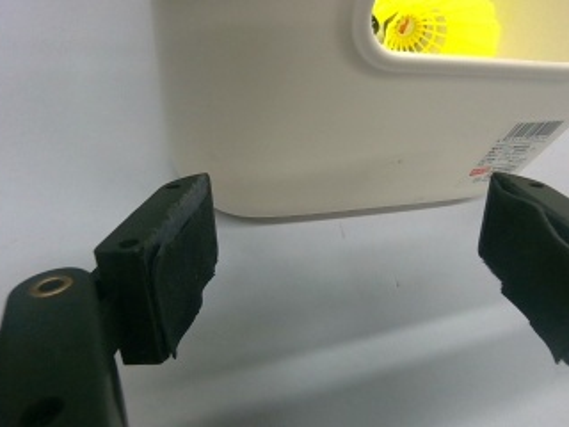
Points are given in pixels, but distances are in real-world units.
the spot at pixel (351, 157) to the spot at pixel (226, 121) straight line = 0.042 m
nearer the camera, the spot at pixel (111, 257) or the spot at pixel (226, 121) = the spot at pixel (111, 257)
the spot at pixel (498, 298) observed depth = 0.161 m
